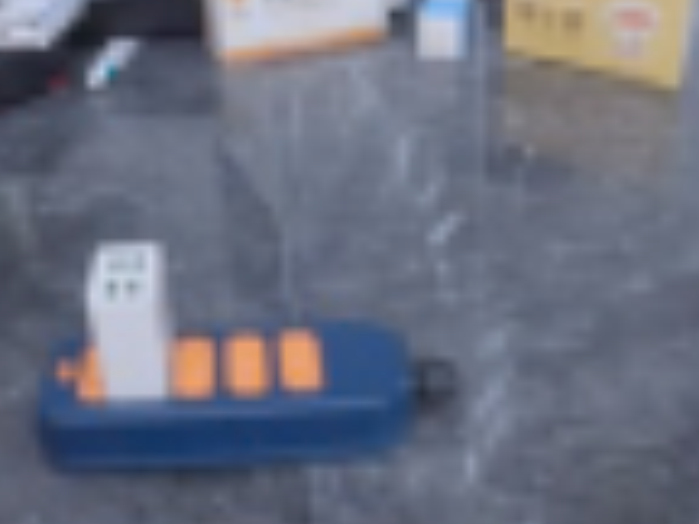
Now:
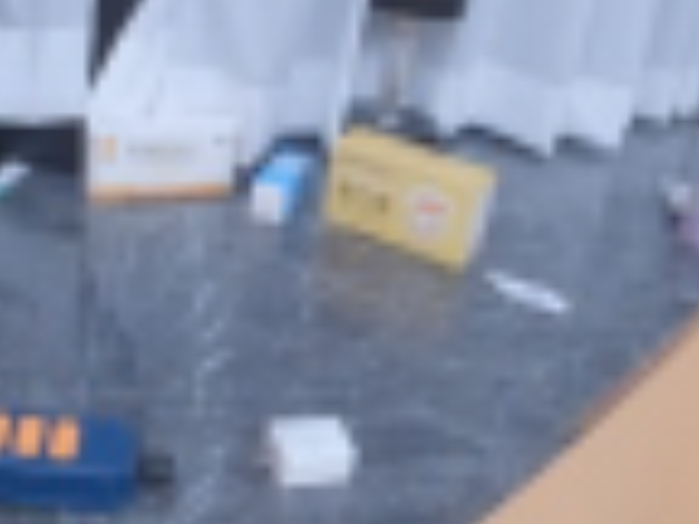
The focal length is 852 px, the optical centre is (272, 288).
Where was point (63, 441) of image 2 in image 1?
[298, 364]
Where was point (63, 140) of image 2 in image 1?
out of view
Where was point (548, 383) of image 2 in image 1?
out of view
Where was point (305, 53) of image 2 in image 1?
out of view
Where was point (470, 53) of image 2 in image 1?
out of view
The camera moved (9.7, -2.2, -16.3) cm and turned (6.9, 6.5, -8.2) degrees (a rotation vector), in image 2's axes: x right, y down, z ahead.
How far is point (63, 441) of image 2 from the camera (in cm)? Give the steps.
In image 1: (298, 364)
Lens distortion: too large to triangulate
Estimated depth ≈ 53.6 cm
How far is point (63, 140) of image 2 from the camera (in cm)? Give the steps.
In image 1: out of view, so can't triangulate
Estimated depth ≈ 99.0 cm
